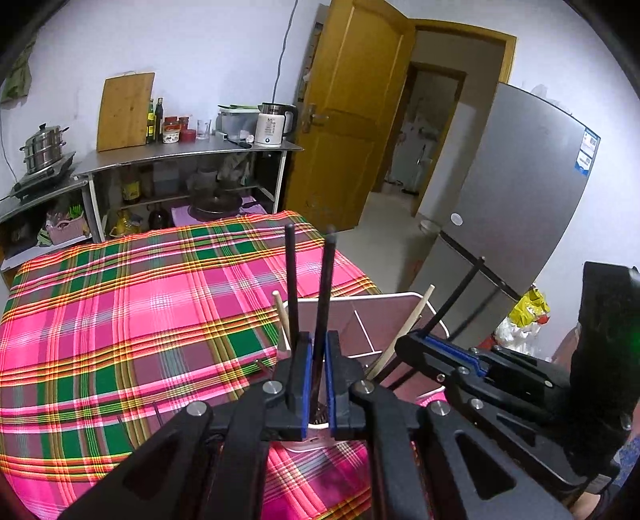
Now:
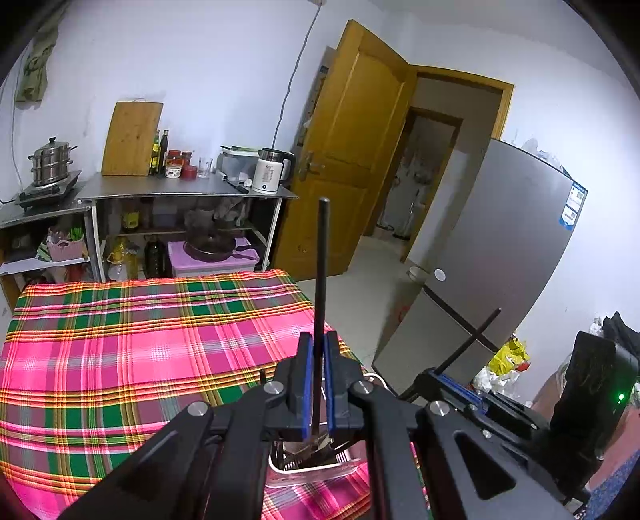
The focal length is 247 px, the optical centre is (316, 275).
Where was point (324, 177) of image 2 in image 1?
[329, 129]
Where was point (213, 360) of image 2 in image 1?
[221, 303]
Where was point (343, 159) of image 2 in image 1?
[346, 111]
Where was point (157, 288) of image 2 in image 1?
[157, 238]
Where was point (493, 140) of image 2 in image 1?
[501, 84]
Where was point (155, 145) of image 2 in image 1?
[149, 114]
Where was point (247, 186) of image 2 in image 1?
[249, 142]
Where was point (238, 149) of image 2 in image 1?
[236, 107]
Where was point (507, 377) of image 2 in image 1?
[528, 329]
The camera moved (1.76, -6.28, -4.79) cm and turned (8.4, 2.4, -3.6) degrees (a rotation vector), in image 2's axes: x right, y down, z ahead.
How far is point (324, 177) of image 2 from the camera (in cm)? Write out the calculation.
Match in image 1: (329, 129)
Lens distortion: too large to triangulate
Depth ≈ 151.1 cm
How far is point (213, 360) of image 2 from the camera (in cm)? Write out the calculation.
Match in image 1: (221, 303)
Lens distortion: too large to triangulate
Depth ≈ 37.8 cm
